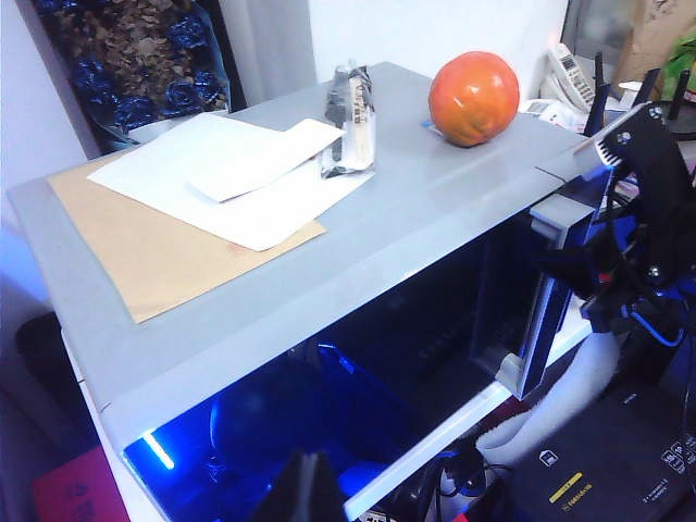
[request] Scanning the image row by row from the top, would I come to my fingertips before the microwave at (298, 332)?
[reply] no
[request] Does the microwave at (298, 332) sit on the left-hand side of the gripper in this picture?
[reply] yes
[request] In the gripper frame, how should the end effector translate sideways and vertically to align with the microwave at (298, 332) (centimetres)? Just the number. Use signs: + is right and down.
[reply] (-2.8, 10.0)
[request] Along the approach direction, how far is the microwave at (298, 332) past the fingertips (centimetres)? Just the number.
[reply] 17.3
